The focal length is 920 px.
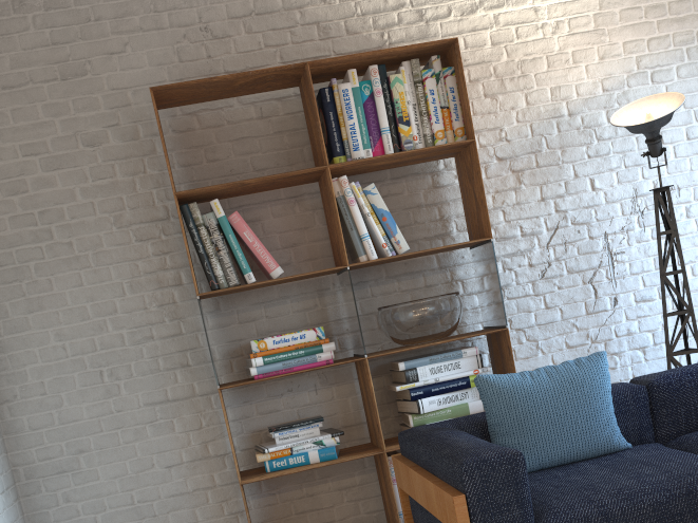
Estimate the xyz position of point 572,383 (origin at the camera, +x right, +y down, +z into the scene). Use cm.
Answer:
(84, 45, 341)

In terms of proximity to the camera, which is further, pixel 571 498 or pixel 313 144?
pixel 313 144

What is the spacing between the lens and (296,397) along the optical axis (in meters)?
4.40

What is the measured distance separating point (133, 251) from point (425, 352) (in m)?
1.44

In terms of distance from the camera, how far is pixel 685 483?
2809mm

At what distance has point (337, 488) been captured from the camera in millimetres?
4392

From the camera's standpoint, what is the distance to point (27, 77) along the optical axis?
436 cm

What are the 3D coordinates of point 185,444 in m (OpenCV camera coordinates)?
(-0.78, 0.85, 4.31)

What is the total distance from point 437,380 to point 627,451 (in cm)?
103

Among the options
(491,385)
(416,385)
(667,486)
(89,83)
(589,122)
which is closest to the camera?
(667,486)

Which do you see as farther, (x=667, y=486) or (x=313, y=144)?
(x=313, y=144)

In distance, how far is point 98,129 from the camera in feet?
14.4

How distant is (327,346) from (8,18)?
78.0 inches

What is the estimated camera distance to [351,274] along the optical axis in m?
4.49

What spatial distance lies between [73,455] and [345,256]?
1.58 metres

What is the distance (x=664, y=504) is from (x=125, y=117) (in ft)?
9.59

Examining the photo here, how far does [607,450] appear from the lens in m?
3.37

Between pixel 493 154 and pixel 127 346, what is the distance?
77.5 inches

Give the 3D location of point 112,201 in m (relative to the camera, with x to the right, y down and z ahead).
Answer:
(-1.07, -0.26, 4.37)

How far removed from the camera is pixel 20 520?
4093mm

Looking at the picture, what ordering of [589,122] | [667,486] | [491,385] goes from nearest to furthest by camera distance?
[667,486] → [491,385] → [589,122]

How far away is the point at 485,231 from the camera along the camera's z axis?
4231 mm

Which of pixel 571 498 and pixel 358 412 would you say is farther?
pixel 358 412
